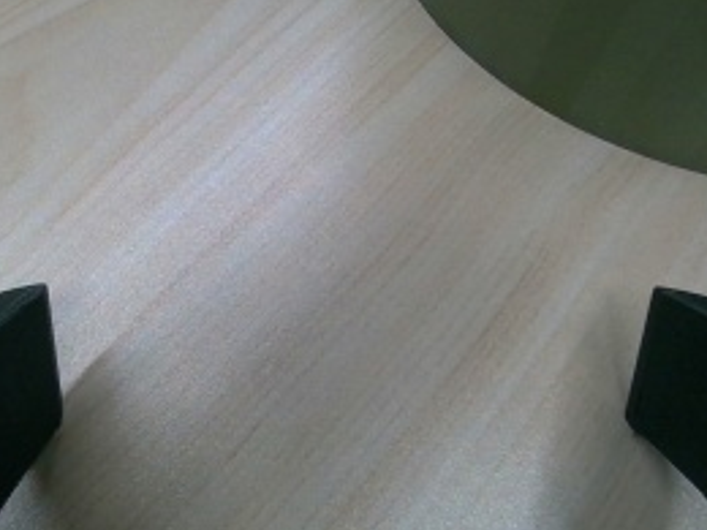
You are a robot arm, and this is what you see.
What's the distance to the spot at pixel (507, 23) from the camera position? Tell me briefly. Roughly 5 in.
Say how far the bin wall at (651, 53) is from the spot at pixel (197, 487). Answer in a sentence. The distance is about 4 in.
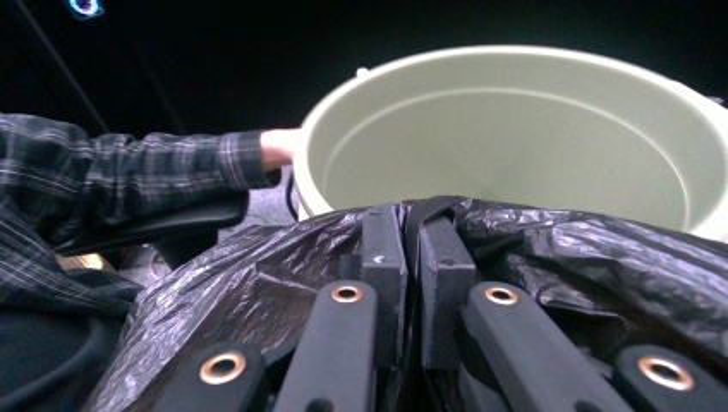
What's the distance to the bin at (515, 146) from the camera position? Tell me briefly. Roughly 12 in.
Say how far the spot at pixel (160, 91) is from the plaid sleeve at (129, 172). Answer in a sentence. The distance is about 37 in.
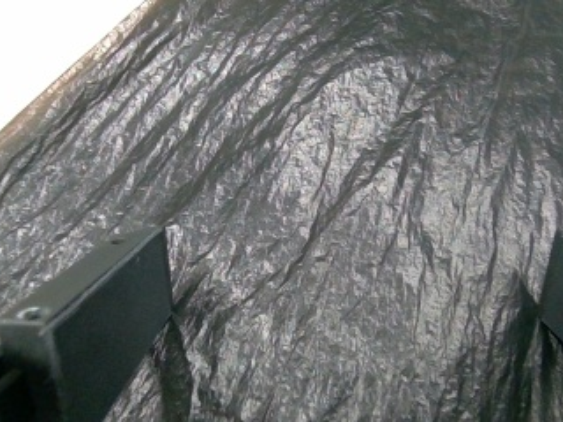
What's the distance to the spot at pixel (460, 171) from the camera position? Tell me briefly. Roughly 4 in.
Say how far the spot at pixel (278, 78) is from the bag at (349, 176). Answer in a sentence. The distance is about 2 in.
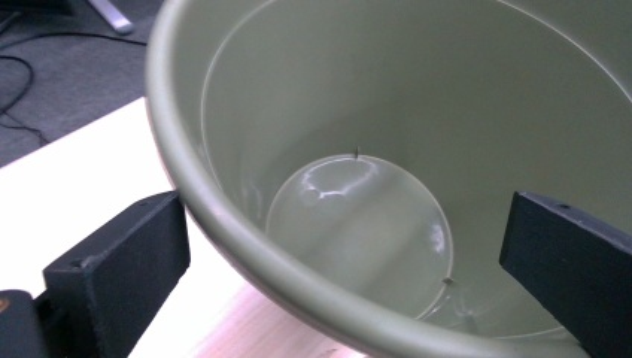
What's the distance to the spot at pixel (21, 81) from the camera position? Tell me briefly. Roughly 49 in.
Say how far the spot at pixel (111, 179) is from the spot at pixel (130, 188). Answer in a sentence. The distance is about 1 in.
